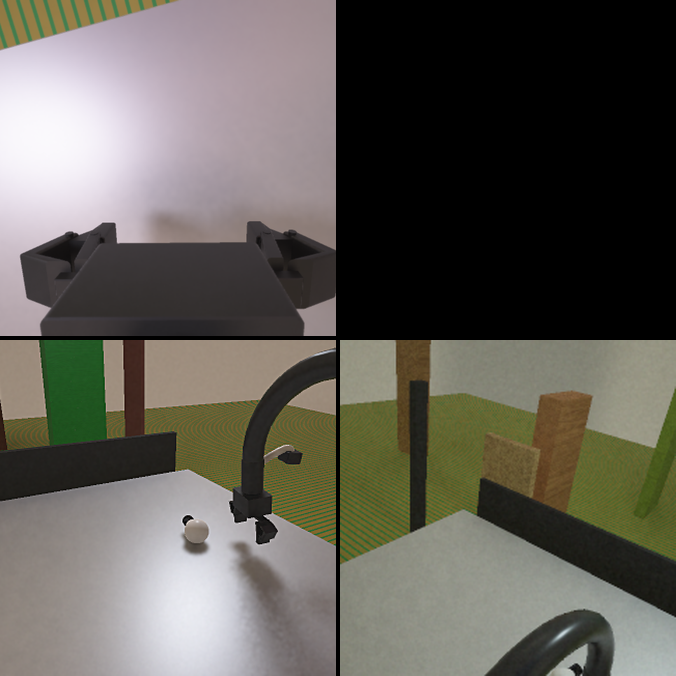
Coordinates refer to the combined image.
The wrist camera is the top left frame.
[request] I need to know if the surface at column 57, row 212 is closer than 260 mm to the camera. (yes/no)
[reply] yes
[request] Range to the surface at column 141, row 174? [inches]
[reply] 7.5 in
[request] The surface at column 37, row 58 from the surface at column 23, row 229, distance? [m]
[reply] 0.146 m
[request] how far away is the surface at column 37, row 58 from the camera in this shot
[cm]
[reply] 18.8 cm
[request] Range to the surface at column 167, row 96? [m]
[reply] 0.182 m
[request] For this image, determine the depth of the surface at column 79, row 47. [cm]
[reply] 18.4 cm
